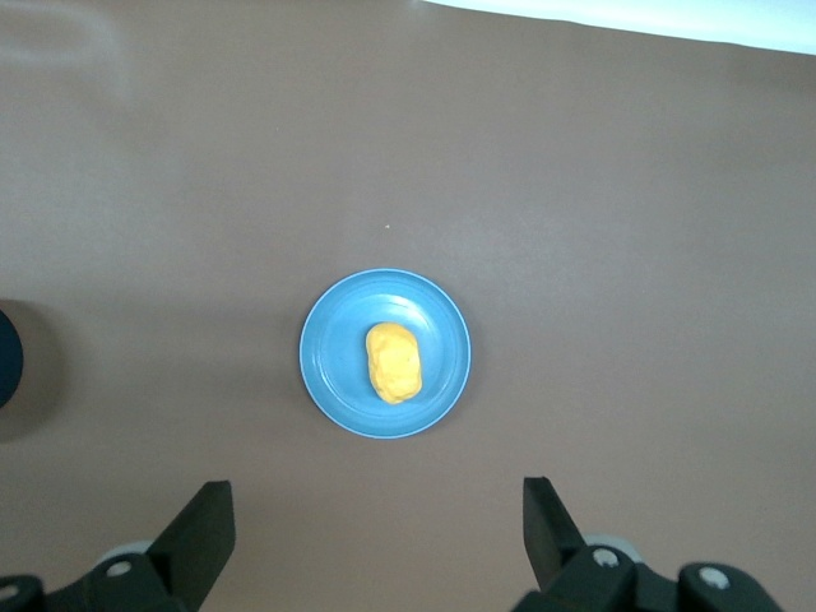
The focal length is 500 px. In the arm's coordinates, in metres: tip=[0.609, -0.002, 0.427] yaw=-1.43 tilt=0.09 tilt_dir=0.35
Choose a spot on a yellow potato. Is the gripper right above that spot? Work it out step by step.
Yellow potato: pixel (395, 369)
Going straight down, the gripper lands at: (404, 351)
Offset right in the picture ≈ -0.010 m
Offset up in the picture ≈ -0.019 m
Picture right, in the arm's axes = (cos(yaw), sin(yaw)) = (cos(-1.43), sin(-1.43)) = (0.140, -0.990)
Picture up, in the arm's axes = (-sin(yaw), cos(yaw)) = (0.990, 0.140)
Move = offset right * picture right + offset up * picture up = -0.010 * (0.140, -0.990) + (-0.019) * (0.990, 0.140) = (-0.020, 0.007) m
Target = tip + move = (0.609, -0.002) + (-0.020, 0.007) = (0.589, 0.005) m
Length of the move = sqrt((-0.020)^2 + 0.007^2) = 0.021 m
Lined up (within 0.02 m)? 0.021 >= 0.02, so no
